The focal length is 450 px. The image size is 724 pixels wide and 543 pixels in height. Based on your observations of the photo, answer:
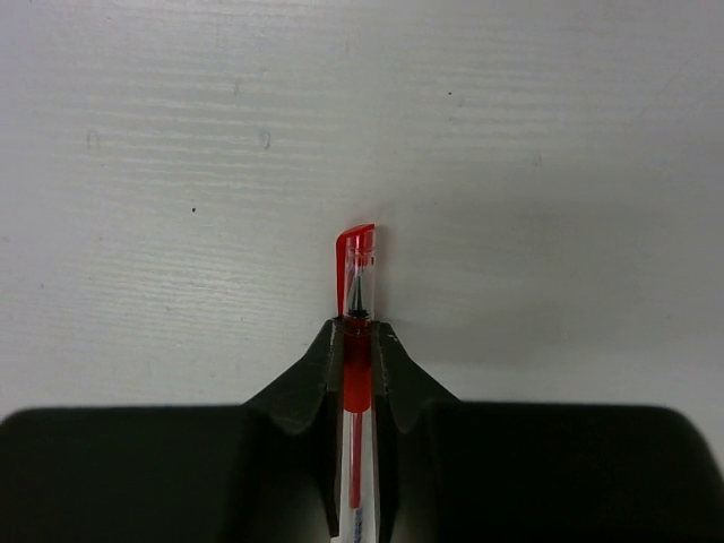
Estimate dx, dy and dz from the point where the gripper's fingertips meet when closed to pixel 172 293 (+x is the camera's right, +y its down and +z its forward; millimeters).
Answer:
(-63, -13, 1)

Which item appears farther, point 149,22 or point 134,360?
point 134,360

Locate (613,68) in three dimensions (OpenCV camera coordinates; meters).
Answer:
(0.071, -0.056, 0.122)

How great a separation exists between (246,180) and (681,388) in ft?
0.54

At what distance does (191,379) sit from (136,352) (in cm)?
2.2

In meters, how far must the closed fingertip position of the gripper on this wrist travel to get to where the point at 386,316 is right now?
0.01

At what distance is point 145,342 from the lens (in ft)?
0.52

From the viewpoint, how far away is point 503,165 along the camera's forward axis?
0.433ft

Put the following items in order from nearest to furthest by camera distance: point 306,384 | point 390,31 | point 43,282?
1. point 306,384
2. point 390,31
3. point 43,282

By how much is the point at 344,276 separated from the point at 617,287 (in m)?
0.09

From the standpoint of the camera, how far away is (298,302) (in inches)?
5.89

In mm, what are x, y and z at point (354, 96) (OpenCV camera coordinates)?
(-1, -49, 127)

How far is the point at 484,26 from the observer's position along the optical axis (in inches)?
4.70

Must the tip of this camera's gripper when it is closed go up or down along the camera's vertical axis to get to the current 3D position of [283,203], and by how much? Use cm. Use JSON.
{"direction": "up", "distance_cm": 4.1}

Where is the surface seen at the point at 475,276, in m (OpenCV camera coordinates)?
(0.038, 0.002, 0.144)

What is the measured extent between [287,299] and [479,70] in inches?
3.57

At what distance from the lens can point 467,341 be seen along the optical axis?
6.00 inches

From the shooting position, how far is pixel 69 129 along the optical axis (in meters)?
0.13

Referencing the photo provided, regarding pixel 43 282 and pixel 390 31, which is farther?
pixel 43 282

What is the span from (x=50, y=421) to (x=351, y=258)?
0.356 feet

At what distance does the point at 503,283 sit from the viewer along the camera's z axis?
145mm

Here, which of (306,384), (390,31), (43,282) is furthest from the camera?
(43,282)

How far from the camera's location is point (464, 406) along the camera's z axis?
0.04 m

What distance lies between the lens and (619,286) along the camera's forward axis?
0.472ft

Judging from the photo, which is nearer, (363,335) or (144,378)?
(363,335)

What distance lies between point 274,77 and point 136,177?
53 mm

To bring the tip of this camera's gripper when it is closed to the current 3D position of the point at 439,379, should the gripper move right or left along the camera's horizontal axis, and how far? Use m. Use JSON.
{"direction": "right", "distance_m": 0.029}
